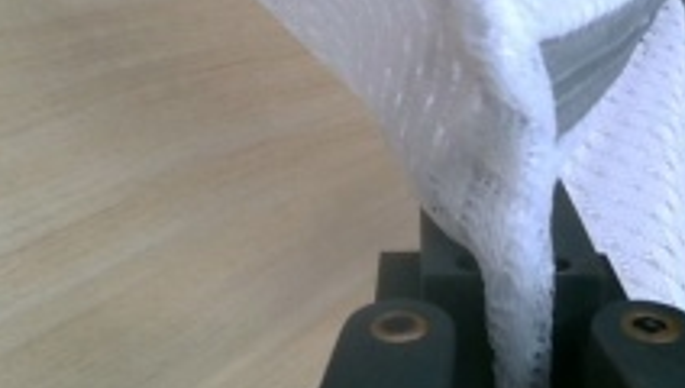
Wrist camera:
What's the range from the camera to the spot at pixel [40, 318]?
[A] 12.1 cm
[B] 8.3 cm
A
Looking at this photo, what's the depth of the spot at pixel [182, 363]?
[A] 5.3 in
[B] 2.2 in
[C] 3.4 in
A
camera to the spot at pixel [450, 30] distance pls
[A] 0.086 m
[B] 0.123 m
A
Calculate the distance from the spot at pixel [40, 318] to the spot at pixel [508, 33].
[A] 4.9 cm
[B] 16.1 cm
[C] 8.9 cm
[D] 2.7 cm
C
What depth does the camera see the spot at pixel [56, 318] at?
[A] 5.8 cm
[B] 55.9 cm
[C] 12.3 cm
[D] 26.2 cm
C
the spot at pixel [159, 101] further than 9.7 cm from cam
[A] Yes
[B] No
A
